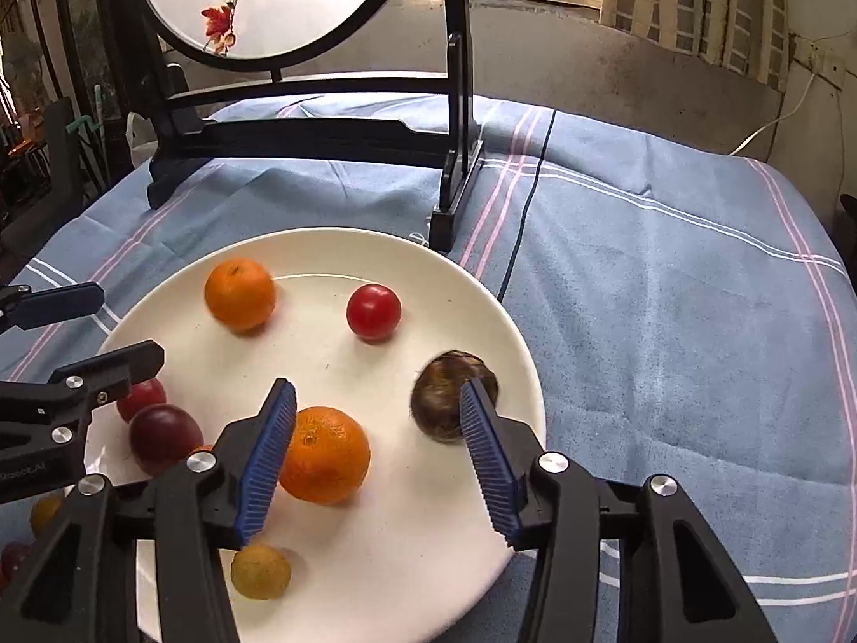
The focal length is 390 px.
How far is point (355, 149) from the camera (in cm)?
33.7
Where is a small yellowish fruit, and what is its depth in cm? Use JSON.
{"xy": [260, 572], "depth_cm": 11.8}
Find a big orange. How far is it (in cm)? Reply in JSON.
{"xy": [239, 296], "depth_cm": 21.7}
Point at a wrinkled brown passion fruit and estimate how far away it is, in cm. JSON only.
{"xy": [444, 396], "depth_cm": 16.7}
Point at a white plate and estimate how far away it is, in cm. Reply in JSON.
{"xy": [390, 606], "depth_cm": 11.6}
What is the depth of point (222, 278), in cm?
22.0
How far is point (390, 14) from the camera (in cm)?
83.2
